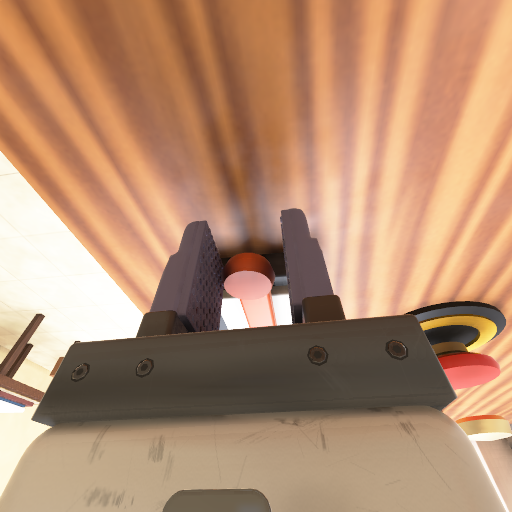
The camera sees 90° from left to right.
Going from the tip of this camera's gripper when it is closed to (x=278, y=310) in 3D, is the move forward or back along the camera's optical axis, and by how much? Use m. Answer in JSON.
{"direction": "forward", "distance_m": 0.045}

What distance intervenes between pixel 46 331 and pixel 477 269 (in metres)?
2.869

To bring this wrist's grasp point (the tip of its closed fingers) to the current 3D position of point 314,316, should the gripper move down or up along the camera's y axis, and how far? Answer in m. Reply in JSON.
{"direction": "down", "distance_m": 0.023}

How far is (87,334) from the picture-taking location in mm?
2207

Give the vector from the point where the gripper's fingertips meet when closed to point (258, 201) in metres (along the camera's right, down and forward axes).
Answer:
(0.005, -0.026, 0.017)

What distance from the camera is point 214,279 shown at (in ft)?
0.393

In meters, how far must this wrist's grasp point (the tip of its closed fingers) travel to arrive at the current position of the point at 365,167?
0.072

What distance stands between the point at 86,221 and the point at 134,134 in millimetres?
73

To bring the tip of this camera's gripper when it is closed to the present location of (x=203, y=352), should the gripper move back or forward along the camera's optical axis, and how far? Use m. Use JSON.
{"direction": "back", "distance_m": 0.066}

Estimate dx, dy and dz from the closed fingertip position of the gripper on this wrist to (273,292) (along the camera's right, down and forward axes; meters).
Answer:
(0.014, 0.030, 0.033)

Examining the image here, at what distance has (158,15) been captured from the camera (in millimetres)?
92

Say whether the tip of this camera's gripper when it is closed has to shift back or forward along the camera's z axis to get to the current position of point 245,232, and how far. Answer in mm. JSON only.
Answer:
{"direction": "forward", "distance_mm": 34}

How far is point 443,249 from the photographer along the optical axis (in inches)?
6.81

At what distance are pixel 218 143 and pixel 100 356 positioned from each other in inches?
4.03

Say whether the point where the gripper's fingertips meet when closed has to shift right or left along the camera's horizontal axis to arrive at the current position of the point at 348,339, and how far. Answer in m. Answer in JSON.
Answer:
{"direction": "right", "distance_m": 0.025}

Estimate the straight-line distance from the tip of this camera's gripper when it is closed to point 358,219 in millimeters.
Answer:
73

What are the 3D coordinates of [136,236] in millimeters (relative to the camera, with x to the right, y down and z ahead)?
(-80, -13, 170)

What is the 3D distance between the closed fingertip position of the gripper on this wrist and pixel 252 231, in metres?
0.035

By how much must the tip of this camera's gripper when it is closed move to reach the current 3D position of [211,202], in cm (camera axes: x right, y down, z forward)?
(-2.3, -2.5, 1.8)

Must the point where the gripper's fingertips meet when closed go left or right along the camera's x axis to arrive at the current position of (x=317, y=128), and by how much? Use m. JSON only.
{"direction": "right", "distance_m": 0.032}
